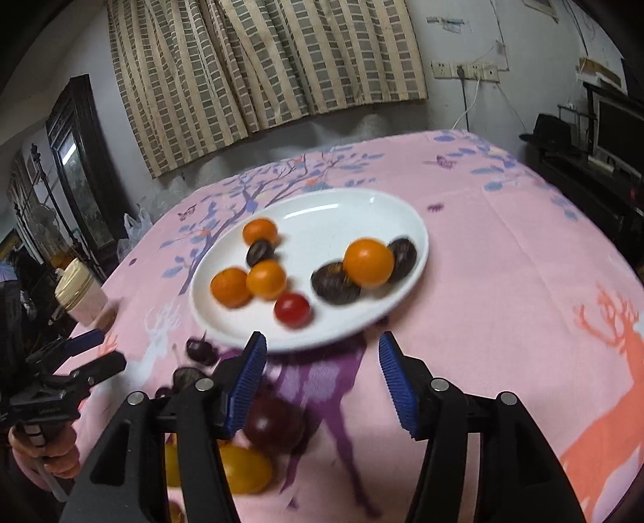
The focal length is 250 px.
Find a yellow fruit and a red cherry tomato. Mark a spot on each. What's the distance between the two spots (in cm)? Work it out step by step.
Yellow fruit: pixel (241, 468), depth ≈ 10.4 cm
Red cherry tomato: pixel (292, 309), depth ≈ 19.1 cm
Difference in the image plane ≈ 8.8 cm
Depth difference = 19.1 − 10.4 = 8.7 cm
Straight-line distance = √(difference in the image plane² + depth difference²) = √(8.8² + 8.7²) = 12.4 cm
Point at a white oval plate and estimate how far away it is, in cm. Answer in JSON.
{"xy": [330, 209], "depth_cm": 33.5}
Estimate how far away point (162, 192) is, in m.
1.11
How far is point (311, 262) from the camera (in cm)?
27.2
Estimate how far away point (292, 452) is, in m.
0.13
